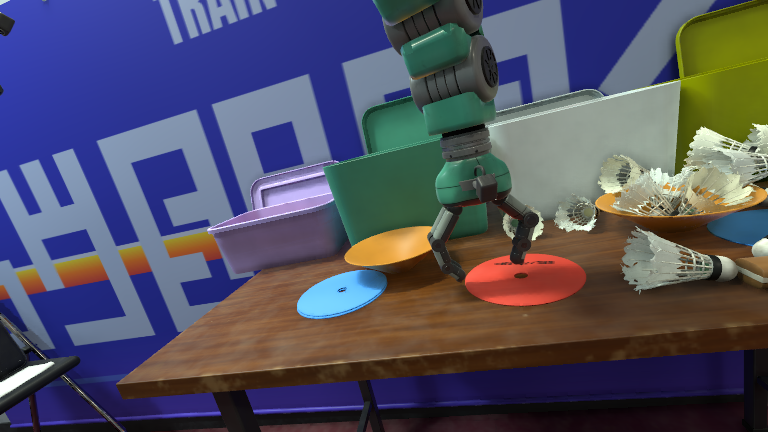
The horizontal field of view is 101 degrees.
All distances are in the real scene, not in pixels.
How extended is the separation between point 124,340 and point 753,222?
1791mm

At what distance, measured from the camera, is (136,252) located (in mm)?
1133

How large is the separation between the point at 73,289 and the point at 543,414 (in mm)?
1757

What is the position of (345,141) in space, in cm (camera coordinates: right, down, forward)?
(-11.0, -21.2, 90.5)

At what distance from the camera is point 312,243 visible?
713 mm

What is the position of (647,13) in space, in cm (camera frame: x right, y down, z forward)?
(59.3, -45.6, 71.7)

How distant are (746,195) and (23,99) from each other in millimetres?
1804

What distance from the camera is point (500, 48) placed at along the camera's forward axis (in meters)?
0.782

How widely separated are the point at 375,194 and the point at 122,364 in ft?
4.573

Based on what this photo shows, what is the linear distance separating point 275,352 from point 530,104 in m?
0.777

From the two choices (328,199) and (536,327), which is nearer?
(536,327)

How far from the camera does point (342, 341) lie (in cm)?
38.5

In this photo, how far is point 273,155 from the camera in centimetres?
95.3

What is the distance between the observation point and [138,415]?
1352 mm

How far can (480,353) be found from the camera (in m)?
0.314

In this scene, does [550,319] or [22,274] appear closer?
[550,319]

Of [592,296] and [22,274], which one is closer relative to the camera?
[592,296]

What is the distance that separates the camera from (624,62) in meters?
0.747

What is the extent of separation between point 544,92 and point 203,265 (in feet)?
3.835

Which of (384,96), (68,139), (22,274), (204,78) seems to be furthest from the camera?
(22,274)

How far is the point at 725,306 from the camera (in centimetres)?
29.1

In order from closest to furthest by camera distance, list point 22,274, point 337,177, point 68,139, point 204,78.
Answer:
point 337,177 < point 204,78 < point 68,139 < point 22,274

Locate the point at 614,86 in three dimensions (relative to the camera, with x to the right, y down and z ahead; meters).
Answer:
(0.552, -0.310, 0.762)
